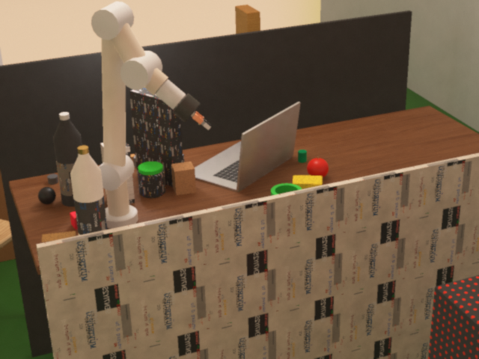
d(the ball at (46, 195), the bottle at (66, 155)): 0.5 ft
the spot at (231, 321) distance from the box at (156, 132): 2.4 ft
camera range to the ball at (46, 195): 8.8 ft
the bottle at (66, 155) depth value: 8.6 ft
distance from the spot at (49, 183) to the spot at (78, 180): 1.8 ft
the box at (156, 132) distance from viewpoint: 9.1 ft
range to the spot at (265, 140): 9.1 ft
